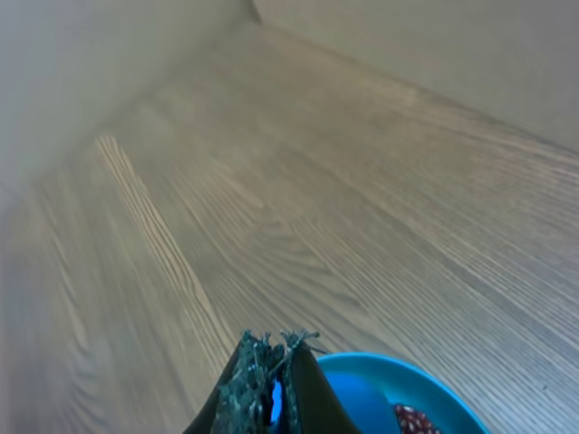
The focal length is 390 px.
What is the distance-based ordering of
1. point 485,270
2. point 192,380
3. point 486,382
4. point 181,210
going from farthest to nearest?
point 181,210, point 192,380, point 485,270, point 486,382

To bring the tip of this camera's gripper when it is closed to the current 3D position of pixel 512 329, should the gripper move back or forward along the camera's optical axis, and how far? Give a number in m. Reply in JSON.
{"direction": "forward", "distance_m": 0.222}

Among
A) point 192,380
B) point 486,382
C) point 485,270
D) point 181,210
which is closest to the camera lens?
point 486,382

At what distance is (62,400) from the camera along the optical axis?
0.451 m

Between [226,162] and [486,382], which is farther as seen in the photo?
[226,162]

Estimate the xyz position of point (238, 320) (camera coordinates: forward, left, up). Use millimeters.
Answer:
(421, 55, -111)

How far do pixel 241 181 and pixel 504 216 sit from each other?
1.065ft

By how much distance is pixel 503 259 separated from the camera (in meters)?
0.350

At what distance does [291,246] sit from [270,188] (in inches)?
3.99

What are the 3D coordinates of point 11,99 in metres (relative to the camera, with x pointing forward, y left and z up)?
(0.693, 0.504, 0.213)

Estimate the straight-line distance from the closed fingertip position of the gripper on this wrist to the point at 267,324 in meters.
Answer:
0.319

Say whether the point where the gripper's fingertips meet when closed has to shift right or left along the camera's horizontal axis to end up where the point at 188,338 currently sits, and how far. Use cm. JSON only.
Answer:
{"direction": "left", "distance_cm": 11.0}

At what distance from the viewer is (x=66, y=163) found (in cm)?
78.2

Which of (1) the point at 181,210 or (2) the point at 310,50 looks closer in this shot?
(1) the point at 181,210

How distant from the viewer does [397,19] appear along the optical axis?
1.522 feet

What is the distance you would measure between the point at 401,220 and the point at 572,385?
196 millimetres

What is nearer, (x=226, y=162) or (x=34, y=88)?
(x=226, y=162)

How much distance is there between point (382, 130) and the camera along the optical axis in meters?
0.496

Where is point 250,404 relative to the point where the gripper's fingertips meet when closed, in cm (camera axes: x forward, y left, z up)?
(-3.3, 0.5, 0.5)

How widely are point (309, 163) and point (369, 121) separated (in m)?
0.097

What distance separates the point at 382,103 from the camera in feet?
1.722

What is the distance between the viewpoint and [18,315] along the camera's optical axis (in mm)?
569

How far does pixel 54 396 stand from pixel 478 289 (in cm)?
48.3

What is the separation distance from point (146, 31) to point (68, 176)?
12.60 inches

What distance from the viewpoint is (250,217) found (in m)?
0.499

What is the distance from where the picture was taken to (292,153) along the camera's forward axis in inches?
21.11

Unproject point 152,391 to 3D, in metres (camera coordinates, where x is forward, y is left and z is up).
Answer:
(0.411, 0.145, -0.185)
